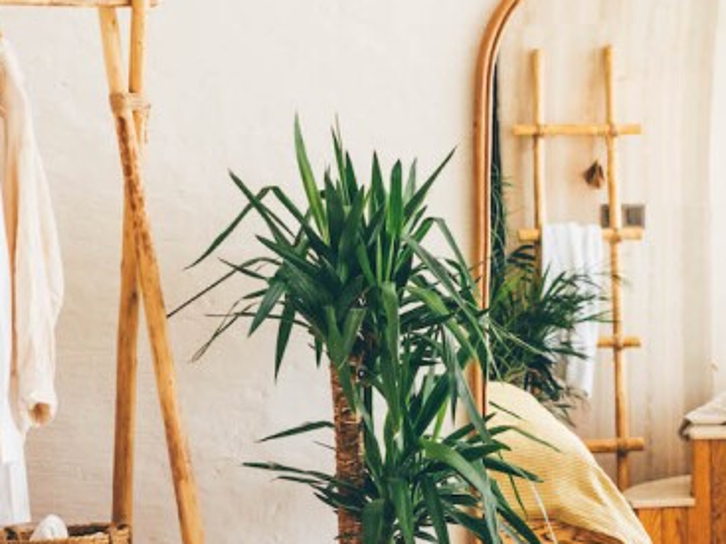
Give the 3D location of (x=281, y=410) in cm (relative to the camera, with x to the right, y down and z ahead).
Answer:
(-22, 37, 404)

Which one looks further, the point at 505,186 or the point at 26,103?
the point at 505,186

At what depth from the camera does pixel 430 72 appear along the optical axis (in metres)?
4.06

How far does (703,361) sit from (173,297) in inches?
56.6

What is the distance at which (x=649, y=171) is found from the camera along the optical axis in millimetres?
4077

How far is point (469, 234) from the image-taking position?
4.07 metres

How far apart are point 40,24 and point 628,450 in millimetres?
1917

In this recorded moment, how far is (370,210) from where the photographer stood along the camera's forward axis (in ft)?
11.5

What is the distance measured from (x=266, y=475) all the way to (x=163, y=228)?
71 centimetres

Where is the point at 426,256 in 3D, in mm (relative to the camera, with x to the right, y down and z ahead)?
(142, -35, 3381)

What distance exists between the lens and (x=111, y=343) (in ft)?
13.3

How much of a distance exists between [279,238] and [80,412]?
2.97ft

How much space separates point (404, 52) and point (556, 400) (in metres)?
1.02

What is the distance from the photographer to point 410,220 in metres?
3.53

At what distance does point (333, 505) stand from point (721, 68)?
1602 millimetres

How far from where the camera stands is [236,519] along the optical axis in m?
4.03

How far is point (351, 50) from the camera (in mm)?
4050

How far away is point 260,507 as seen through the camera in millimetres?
4038

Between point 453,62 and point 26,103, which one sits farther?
point 453,62

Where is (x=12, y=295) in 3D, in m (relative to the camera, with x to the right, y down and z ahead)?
(-0.78, 0.05, 3.42)
